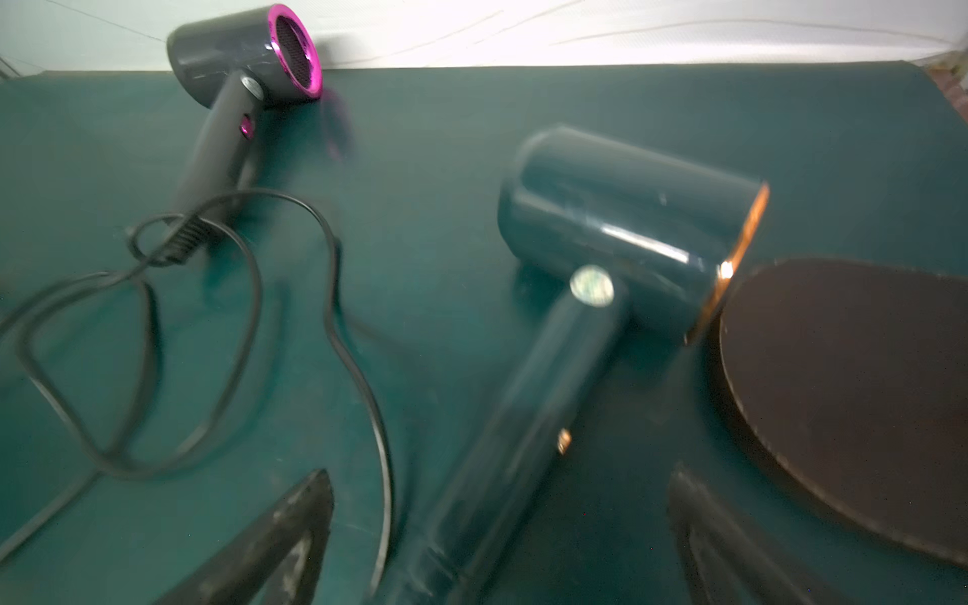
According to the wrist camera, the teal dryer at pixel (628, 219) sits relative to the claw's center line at 47 mm up.
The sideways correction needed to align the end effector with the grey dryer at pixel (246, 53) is 245 mm left.
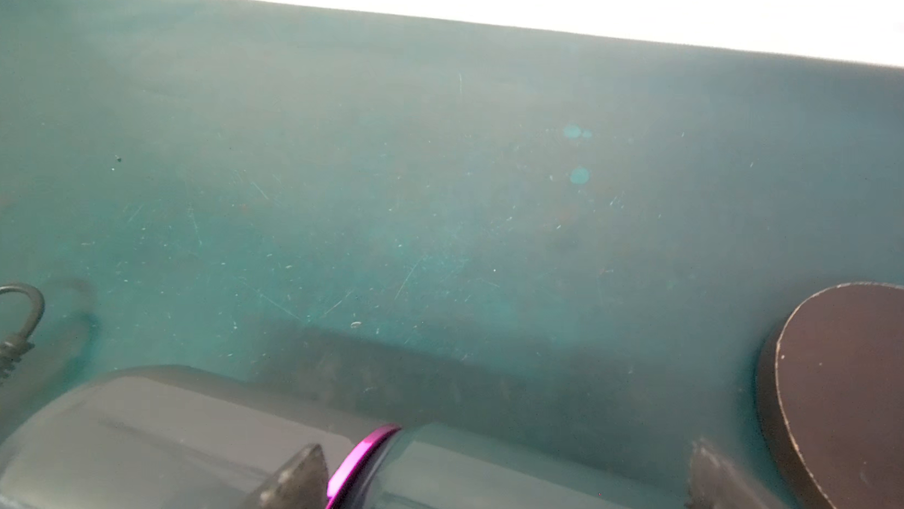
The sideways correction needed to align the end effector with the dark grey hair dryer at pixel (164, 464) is 109 mm left.
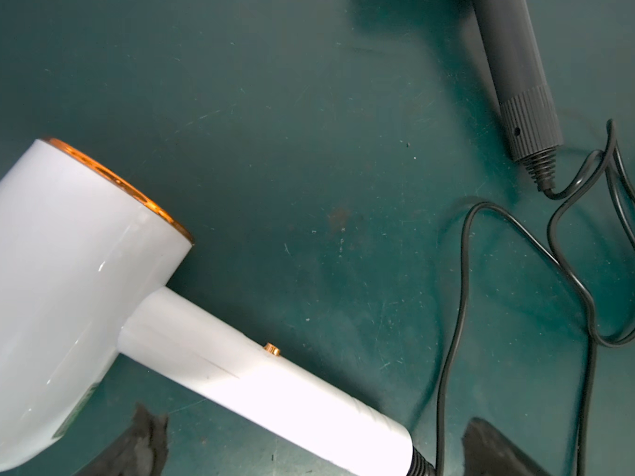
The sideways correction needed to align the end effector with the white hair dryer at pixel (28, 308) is 98 mm left.
